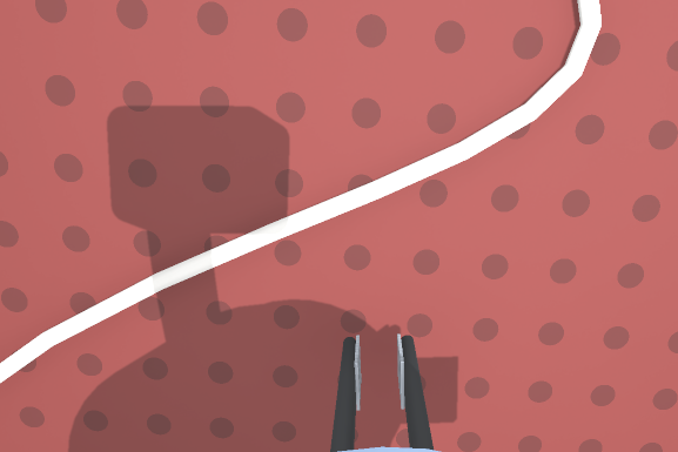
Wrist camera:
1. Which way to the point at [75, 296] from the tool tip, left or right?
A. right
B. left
B.
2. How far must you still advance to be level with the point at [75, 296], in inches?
0.5 inches
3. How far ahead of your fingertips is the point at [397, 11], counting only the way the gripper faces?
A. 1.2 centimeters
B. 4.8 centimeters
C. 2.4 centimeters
A.
